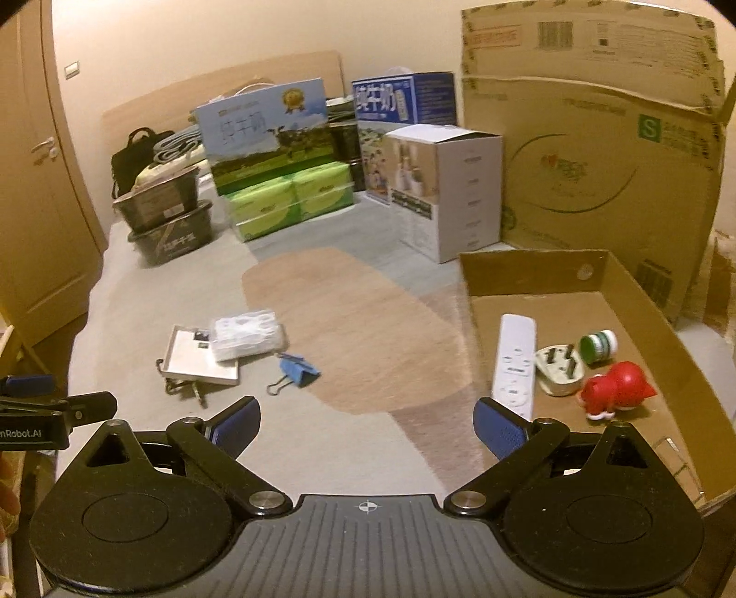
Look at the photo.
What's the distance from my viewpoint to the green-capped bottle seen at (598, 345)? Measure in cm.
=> Around 29.0 cm.
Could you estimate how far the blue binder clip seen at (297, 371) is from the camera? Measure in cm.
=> Around 33.8 cm.
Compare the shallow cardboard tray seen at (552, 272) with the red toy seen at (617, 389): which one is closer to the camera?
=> The red toy.
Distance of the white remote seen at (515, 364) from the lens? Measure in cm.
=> Around 30.4 cm.
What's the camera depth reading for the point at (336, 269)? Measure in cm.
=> Around 51.6 cm.
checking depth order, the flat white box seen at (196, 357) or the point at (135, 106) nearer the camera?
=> The flat white box seen at (196, 357).
